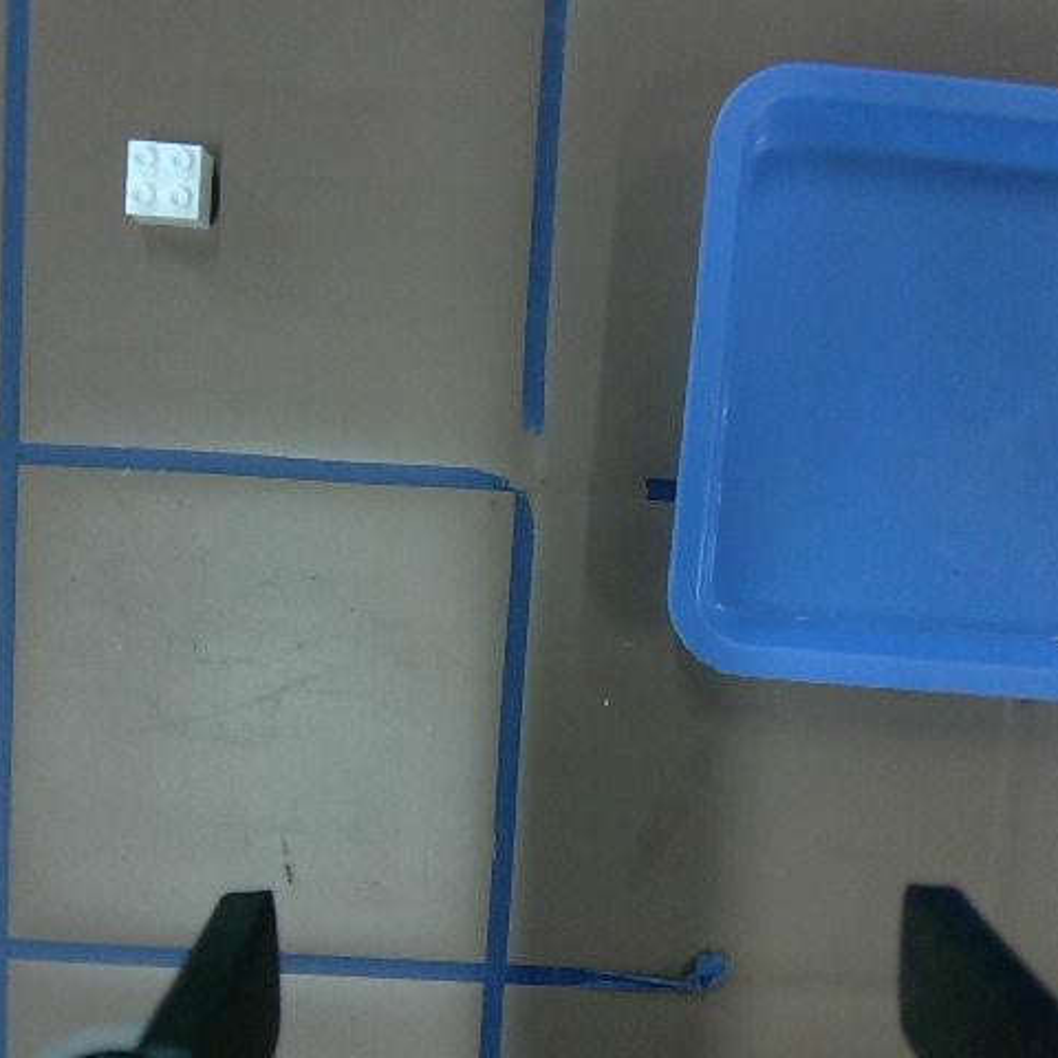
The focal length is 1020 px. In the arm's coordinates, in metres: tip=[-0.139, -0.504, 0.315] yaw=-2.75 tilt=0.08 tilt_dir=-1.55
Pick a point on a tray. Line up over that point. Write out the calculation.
Tray: at (973, 375)
Where the gripper would land: (528, 626)
Offset right in the picture ≈ 0.207 m
Offset up in the picture ≈ 0.114 m
Picture right, in the arm's axes = (cos(yaw), sin(yaw)) = (cos(-2.75), sin(-2.75)) = (-0.924, -0.382)
Picture up, in the arm's axes = (-sin(yaw), cos(yaw)) = (0.382, -0.924)
Move = offset right · picture right + offset up · picture up = 0.207 · (-0.924, -0.382) + 0.114 · (0.382, -0.924) = (-0.148, -0.184) m
New position = tip + move = (-0.139, -0.504) + (-0.148, -0.184) = (-0.287, -0.688) m
Distance to move = √((-0.148)² + (-0.184)²) = 0.236 m
Lined up before the move (within 0.02 m)? 0.236 ≥ 0.02, so no
